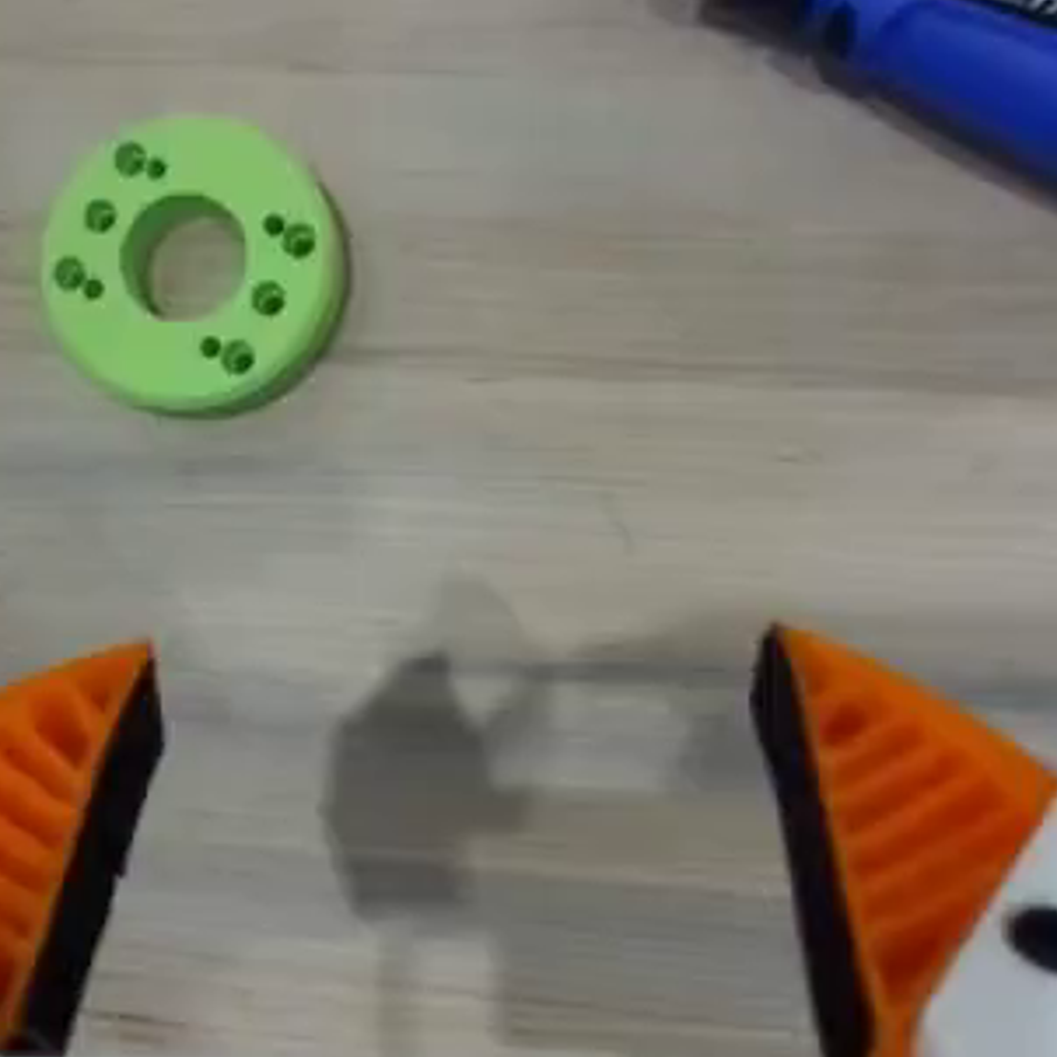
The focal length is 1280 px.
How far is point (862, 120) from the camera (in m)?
0.377
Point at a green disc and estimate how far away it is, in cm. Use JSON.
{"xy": [194, 166], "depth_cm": 37.8}
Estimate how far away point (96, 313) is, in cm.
37.9
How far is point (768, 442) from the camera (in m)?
0.375
